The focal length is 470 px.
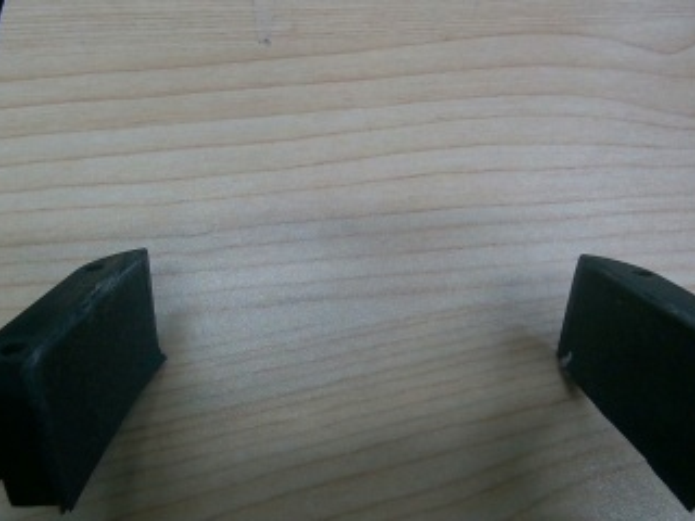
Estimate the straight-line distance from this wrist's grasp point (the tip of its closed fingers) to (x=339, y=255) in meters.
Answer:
0.010

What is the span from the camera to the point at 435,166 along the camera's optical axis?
126mm

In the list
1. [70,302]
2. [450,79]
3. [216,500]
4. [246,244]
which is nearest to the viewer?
[70,302]

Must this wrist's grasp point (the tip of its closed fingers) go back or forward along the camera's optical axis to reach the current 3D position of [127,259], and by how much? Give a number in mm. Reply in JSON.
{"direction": "back", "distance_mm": 36}

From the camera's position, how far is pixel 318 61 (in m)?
0.139

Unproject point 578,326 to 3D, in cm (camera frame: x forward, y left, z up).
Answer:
(8.9, -4.2, -1.2)

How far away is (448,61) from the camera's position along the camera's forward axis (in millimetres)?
142

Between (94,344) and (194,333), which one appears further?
(194,333)

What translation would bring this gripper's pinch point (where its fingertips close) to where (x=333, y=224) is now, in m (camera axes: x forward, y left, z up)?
(0.002, 0.005, 0.016)

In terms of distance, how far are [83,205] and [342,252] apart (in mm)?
66

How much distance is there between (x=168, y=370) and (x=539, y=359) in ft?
0.264

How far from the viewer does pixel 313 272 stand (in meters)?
0.111

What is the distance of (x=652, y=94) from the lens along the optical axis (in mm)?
142

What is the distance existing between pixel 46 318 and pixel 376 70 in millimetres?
111

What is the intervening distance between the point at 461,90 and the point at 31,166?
0.392 feet

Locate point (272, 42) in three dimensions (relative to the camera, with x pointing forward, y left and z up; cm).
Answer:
(14.1, 2.3, 6.6)

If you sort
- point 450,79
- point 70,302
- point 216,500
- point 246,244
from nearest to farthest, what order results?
point 70,302, point 216,500, point 246,244, point 450,79

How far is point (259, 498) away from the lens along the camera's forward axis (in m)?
0.089

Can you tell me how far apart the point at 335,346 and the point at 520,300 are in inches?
1.73

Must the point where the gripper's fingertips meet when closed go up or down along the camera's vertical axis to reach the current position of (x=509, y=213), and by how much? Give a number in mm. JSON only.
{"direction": "up", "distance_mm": 19}

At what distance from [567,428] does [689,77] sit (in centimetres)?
11.5

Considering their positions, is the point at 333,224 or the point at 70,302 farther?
the point at 333,224

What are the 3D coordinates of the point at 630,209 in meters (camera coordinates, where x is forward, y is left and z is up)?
(0.124, -0.072, 0.013)

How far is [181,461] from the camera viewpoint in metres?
0.091

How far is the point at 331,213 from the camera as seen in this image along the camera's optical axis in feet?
0.386

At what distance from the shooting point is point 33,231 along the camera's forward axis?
4.31 inches

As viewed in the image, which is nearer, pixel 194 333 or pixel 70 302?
pixel 70 302
